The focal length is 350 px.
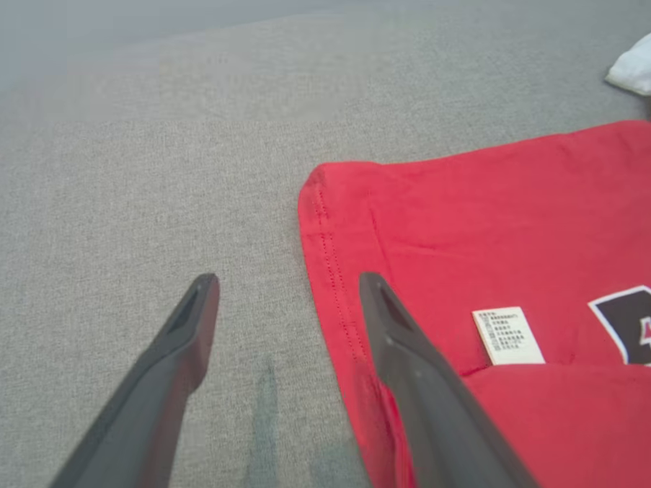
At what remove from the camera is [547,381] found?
18.3 cm

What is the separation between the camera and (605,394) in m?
0.182

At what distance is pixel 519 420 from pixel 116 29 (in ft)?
2.374

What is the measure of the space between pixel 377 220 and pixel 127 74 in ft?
0.923

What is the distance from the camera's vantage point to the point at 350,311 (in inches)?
7.68

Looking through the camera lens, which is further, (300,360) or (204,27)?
(204,27)

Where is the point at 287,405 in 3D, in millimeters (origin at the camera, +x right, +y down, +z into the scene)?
(-19, 81, 180)

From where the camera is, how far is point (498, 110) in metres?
0.264

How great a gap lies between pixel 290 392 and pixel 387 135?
0.592 ft

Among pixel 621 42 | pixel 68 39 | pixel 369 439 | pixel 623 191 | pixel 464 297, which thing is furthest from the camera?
pixel 68 39

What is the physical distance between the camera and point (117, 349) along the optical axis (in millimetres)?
191

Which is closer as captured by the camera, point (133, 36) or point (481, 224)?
point (481, 224)

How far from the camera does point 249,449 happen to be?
0.565 ft

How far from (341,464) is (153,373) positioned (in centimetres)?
13.5

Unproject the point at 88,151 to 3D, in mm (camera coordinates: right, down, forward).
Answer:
(-188, -74, 265)

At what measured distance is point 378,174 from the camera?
9.14 inches

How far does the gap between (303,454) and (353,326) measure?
0.065m

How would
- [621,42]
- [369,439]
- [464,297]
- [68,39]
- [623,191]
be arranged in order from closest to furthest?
[369,439] < [464,297] < [623,191] < [621,42] < [68,39]

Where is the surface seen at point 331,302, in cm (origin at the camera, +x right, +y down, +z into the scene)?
(0.3, 3.2, 19.8)

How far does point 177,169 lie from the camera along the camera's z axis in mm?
248

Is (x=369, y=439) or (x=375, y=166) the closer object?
(x=369, y=439)

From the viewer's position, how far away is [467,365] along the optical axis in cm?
18.8

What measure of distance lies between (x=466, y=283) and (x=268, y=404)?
12.4cm
